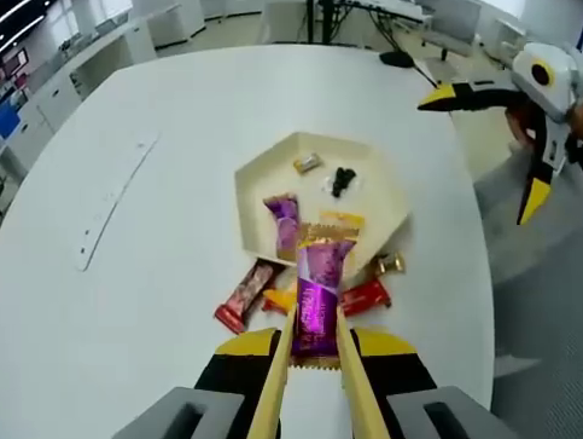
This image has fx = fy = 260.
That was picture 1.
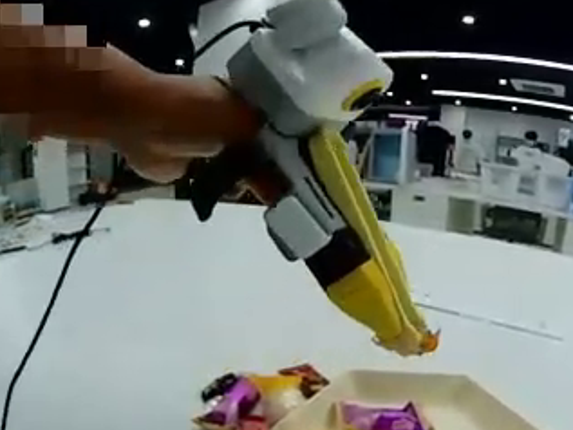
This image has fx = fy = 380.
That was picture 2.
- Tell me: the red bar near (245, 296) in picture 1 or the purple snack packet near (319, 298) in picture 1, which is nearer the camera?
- The purple snack packet.
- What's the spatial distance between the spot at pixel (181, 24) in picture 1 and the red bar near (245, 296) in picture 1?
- ~170.9 inches.
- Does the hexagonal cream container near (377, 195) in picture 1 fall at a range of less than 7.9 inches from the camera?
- No.
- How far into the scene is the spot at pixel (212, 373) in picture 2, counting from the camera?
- ~15.5 inches.
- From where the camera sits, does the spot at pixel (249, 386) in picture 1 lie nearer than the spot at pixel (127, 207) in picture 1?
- Yes.
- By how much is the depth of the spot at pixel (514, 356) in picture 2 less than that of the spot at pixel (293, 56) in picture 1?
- 7.8 inches.
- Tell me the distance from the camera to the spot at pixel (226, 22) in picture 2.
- ~126.5 inches.
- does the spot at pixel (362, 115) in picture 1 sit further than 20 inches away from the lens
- No.
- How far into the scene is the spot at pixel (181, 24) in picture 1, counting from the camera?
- ~110.9 inches.
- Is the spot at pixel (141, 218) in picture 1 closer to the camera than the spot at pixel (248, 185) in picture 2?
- No.
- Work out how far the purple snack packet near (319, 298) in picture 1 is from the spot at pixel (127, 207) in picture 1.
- ~14.4 inches.
